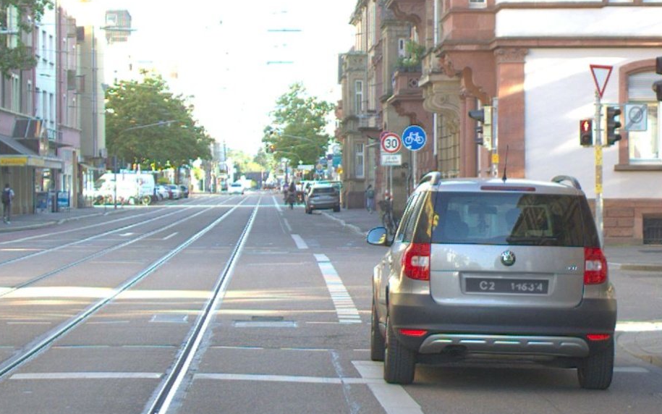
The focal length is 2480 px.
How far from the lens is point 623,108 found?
173 ft

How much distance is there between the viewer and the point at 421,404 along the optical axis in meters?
17.8

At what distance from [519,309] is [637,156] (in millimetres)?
39954

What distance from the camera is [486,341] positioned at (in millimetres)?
18582

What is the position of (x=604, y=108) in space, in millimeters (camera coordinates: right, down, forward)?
(6412, -2283, 58179)

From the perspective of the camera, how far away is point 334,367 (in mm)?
21547

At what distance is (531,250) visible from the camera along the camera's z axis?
61.5ft

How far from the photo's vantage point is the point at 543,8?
5814cm

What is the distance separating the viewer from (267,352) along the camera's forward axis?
23.3 m

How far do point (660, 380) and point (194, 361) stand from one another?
4114 millimetres

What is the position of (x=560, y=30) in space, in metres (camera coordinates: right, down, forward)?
(5.38, -4.10, 58.12)

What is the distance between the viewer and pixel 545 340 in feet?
61.2

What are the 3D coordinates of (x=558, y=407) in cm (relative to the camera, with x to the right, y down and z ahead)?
(168, 147, 1829)

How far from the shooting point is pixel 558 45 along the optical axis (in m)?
58.2
